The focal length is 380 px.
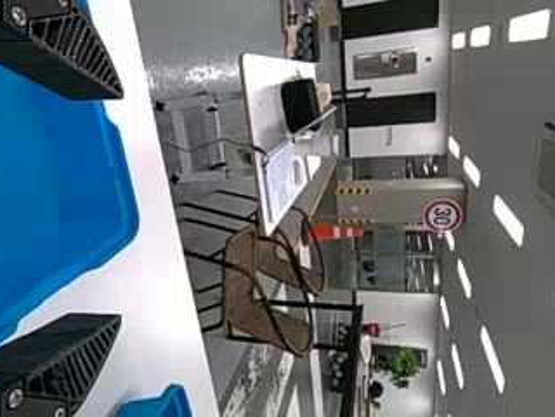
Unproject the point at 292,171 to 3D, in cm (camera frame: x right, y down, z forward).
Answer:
(6.0, -15.8, 159.2)

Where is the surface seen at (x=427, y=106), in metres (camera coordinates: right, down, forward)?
(3.487, -2.374, 8.885)

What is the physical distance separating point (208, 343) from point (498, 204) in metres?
4.897

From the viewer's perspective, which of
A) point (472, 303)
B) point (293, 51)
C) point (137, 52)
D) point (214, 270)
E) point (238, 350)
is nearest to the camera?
point (137, 52)

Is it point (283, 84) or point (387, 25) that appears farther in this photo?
point (387, 25)

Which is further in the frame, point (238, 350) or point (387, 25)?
point (387, 25)

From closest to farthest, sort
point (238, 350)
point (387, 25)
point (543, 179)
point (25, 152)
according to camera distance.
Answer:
point (25, 152) → point (238, 350) → point (543, 179) → point (387, 25)

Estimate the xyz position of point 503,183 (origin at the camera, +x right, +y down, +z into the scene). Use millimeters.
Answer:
(3150, -352, 5350)

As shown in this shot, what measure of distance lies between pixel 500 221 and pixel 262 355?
4124 mm

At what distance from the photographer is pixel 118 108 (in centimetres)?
48.2

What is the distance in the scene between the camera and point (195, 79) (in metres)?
2.279

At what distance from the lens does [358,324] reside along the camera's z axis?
2.131 m

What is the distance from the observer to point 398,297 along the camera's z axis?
984.3 centimetres

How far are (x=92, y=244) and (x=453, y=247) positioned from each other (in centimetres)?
906.0

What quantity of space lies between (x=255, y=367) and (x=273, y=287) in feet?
2.499

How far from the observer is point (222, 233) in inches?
103.18

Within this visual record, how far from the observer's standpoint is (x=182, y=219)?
208.1 cm

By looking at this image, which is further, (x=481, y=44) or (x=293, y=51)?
(x=481, y=44)

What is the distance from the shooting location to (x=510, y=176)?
5099 millimetres

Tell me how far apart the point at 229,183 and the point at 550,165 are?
129.31 inches

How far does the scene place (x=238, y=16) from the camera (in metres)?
2.974

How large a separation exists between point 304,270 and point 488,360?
17.508 feet

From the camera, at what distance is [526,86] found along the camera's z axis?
14.875 feet
